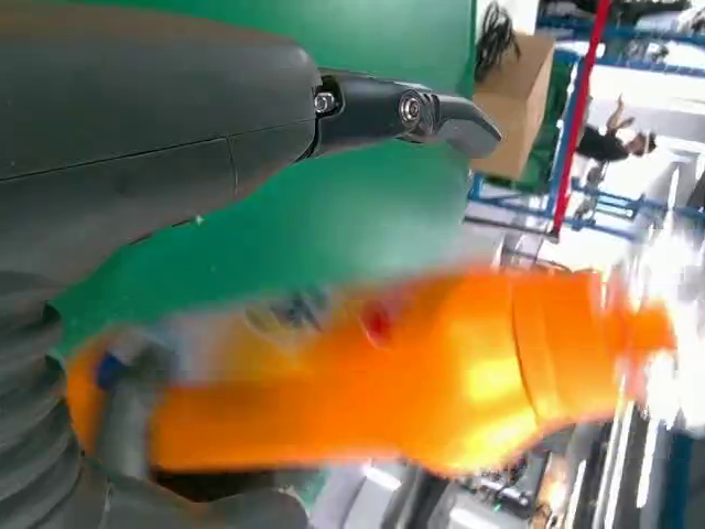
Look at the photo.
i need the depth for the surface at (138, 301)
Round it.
Estimated at 35 cm.
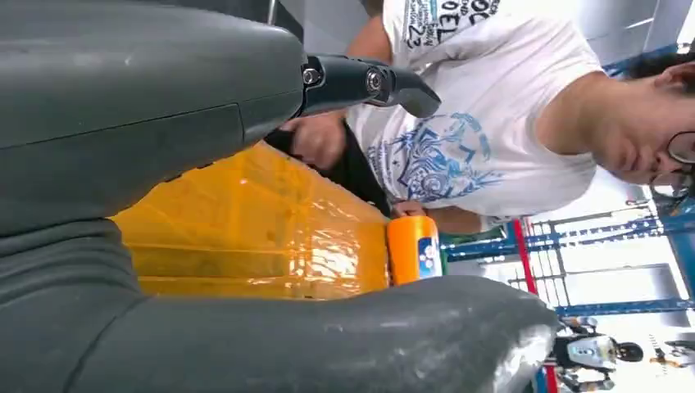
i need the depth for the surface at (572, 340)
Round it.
Estimated at 379 cm.
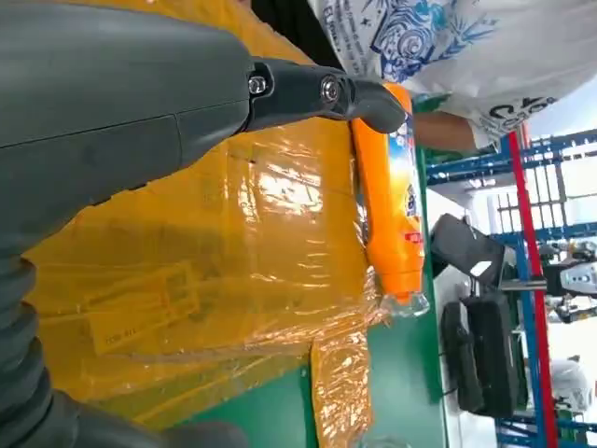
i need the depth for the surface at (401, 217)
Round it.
Estimated at 49 cm.
